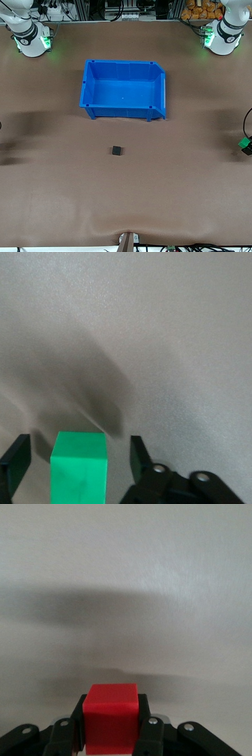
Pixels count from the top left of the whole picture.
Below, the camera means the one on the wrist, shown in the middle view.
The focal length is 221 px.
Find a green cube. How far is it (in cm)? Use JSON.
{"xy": [79, 466], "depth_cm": 12.2}
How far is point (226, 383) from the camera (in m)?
0.147
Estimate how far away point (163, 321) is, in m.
0.140
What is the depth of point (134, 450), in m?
0.138
